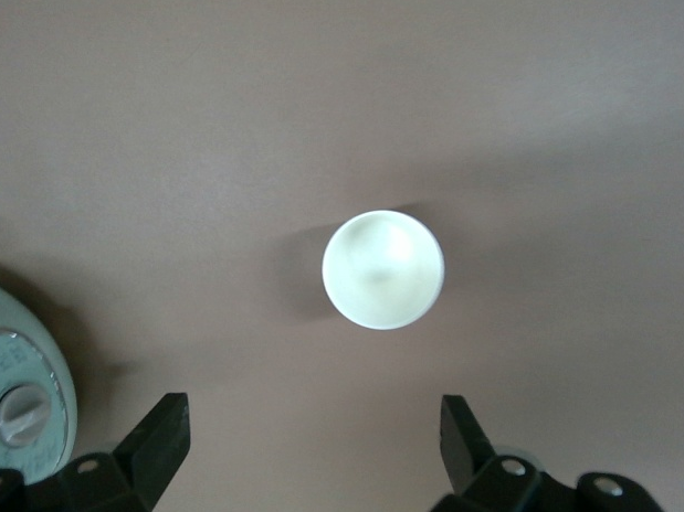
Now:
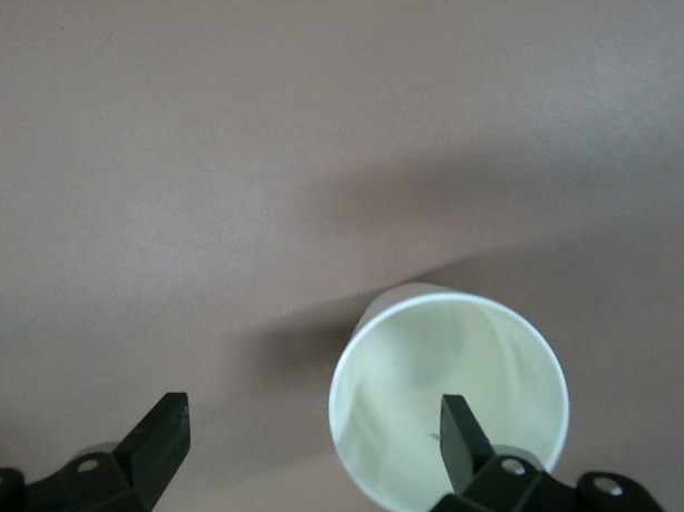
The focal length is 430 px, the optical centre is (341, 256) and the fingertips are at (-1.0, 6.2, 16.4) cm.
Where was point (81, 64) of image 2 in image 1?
[177, 64]
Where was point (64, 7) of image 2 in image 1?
[169, 26]
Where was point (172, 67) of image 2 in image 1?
[238, 71]
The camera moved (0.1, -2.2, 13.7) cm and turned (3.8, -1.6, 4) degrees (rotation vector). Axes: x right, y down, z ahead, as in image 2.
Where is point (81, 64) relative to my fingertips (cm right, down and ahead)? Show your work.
Same point in image 1: (177, 64)
Lens distortion: small
Without the rotation = (177, 64) rotated by (-3.8, 1.6, -4) degrees = (183, 110)
Shift in x = 183 - 81 = 102 px
Pixels from centre = 183 - 341 = -158 px
Depth = (focal length * move right - pixels from centre * move ahead) / shift = (430 * 0.1 - (-158) * 13.7) / 102 = (43 - (-2164.6)) / 102 = 2207.6 / 102 = 21.6 cm
Right of the camera ≈ -13.3 cm
Down from the camera ≈ -9.8 cm
Offset = (right, down, depth) - fingertips = (-13.3, -9.8, 21.6) - (-1.0, 6.2, 16.4) = (-12.3, -16.0, 5.2) cm
If I closed now, would that point be between the fingertips? no
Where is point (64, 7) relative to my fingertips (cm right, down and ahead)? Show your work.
Same point in image 1: (169, 26)
Lens distortion: small
Without the rotation = (169, 26) rotated by (-3.8, 1.6, -4) degrees = (174, 75)
Shift in x = 174 - 64 = 110 px
Pixels from centre = 174 - 341 = -167 px
Depth = (focal length * move right - pixels from centre * move ahead) / shift = (430 * 0.1 - (-167) * 13.7) / 110 = (43 - (-2287.9)) / 110 = 2330.9 / 110 = 21.2 cm
Right of the camera ≈ -13.8 cm
Down from the camera ≈ -12.5 cm
Offset = (right, down, depth) - fingertips = (-13.8, -12.5, 21.2) - (-1.0, 6.2, 16.4) = (-12.8, -18.7, 4.8) cm
If I closed now, would that point be between the fingertips? no
